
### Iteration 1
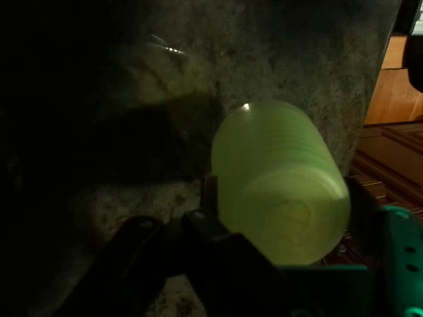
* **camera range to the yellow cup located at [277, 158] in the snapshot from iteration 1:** 0.137 m
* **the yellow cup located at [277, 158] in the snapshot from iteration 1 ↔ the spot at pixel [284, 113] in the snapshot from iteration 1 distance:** 0.043 m

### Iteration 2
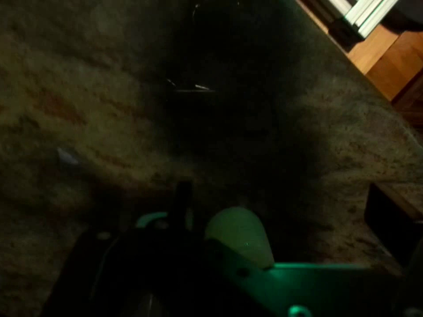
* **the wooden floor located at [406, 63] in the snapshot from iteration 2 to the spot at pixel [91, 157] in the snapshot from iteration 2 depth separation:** 0.950 m
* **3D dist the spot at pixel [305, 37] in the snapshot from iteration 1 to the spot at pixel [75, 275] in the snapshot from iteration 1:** 0.290 m
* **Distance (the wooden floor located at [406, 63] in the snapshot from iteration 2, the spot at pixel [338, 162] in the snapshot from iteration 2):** 1.193 m
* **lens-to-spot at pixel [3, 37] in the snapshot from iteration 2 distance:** 0.333 m
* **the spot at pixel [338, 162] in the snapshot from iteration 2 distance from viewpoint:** 0.389 m
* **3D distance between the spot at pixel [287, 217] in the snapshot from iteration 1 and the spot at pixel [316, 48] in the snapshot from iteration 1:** 0.198 m
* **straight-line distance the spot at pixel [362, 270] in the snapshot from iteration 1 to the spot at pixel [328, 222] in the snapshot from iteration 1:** 0.047 m
